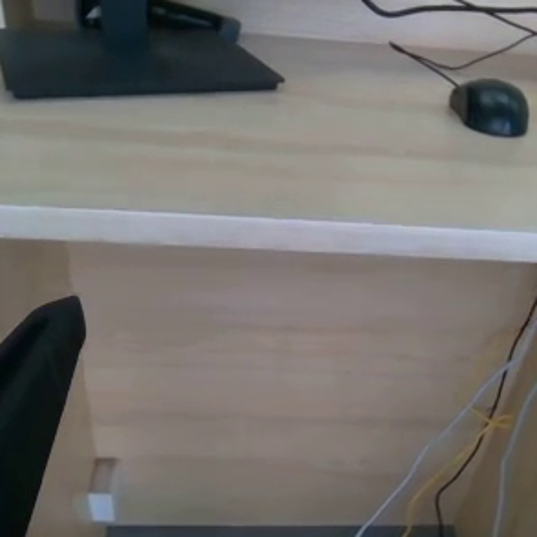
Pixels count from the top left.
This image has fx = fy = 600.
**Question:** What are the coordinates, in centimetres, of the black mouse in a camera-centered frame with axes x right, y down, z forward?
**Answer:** (17.1, -19.5, 46.7)

